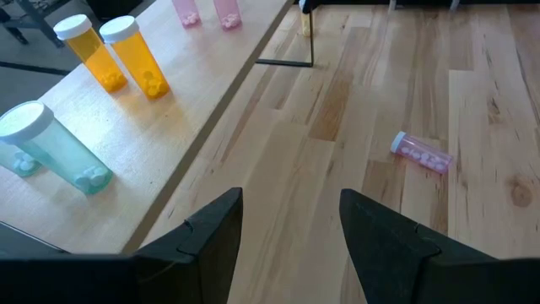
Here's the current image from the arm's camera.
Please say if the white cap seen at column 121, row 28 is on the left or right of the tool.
Left
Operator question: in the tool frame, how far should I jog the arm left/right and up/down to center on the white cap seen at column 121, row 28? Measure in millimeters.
117 mm to the left, then 74 mm up
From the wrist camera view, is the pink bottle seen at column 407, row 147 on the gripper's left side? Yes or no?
No
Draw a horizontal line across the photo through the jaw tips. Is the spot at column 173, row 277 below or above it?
Below
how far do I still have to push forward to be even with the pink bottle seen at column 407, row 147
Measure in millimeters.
209 mm
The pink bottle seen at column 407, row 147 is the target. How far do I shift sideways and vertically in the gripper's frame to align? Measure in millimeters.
150 mm to the right, then 47 mm down
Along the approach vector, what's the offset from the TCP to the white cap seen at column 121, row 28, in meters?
0.113 m
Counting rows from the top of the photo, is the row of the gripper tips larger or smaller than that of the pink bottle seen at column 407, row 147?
Larger
